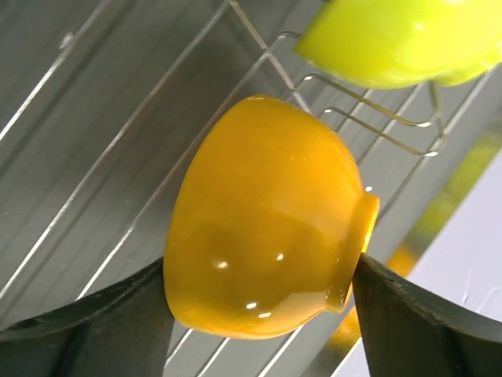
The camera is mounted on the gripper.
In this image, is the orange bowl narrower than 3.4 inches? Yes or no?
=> Yes.
